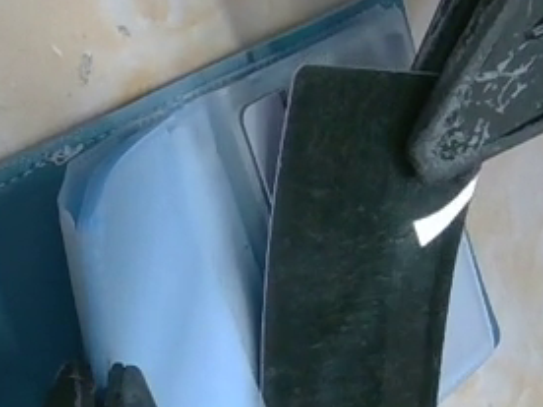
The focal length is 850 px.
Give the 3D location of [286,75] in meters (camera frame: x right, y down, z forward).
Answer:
(0.002, -0.029, 0.202)

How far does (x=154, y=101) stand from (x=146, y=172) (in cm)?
2.0

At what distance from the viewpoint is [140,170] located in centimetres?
16.4

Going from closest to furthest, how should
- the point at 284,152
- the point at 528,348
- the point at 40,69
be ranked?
the point at 40,69, the point at 284,152, the point at 528,348

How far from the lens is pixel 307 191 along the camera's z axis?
0.18 meters

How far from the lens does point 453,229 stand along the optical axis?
0.672 ft

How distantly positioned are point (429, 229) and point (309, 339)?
0.04 m

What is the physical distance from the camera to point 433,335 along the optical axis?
0.21m

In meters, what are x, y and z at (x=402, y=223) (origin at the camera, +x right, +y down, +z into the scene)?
(0.028, 0.005, 0.197)

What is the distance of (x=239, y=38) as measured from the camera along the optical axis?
199mm

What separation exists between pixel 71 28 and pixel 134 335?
0.202 feet

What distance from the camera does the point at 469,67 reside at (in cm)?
18.4

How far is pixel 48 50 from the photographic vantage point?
162 mm

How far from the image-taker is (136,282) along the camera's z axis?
16.0 centimetres

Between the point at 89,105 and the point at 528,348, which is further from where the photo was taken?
the point at 528,348

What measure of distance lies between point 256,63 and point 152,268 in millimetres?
59

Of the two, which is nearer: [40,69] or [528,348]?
[40,69]

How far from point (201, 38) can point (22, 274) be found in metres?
0.07

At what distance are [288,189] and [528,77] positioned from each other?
5.4cm

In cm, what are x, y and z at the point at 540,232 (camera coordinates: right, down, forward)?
(8.2, 1.0, 28.9)

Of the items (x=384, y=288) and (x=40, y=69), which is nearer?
(x=40, y=69)

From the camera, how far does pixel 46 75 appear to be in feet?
0.53

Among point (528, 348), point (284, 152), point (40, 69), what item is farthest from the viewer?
point (528, 348)
